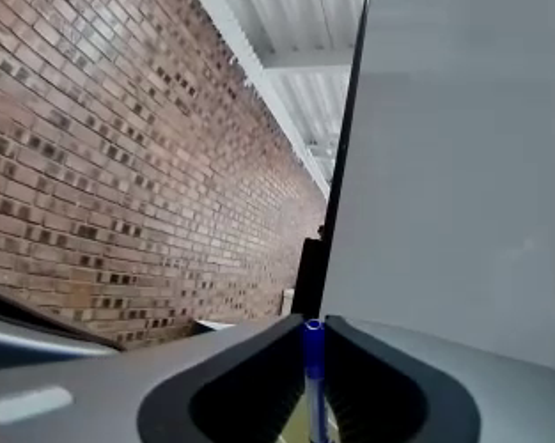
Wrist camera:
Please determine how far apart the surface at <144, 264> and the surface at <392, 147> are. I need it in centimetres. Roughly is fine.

148 cm

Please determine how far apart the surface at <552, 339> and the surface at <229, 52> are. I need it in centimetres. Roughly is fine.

212 cm

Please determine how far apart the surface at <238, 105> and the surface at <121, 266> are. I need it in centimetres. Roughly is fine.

138 cm

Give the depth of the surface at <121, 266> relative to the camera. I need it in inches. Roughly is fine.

51 in

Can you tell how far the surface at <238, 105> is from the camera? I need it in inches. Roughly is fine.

77 in

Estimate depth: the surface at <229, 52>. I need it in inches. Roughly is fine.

67 in

